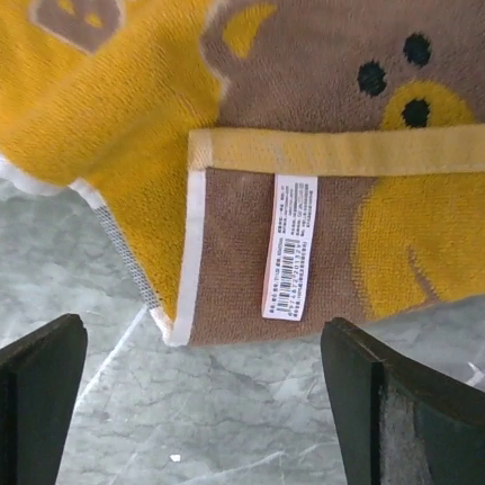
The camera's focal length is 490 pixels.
Prompt: In this image, is the towel seen at (360,160) less than 0.05 m from the tips of the fingers? Return a boolean.
Response: false

Prompt: Quick check: fingertips to the barcode label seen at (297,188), along the approach axis, how far? Report lengths in metres. Digits only.
Response: 0.053

Prompt: The barcode label, left of the hand or right of it?
Response: right

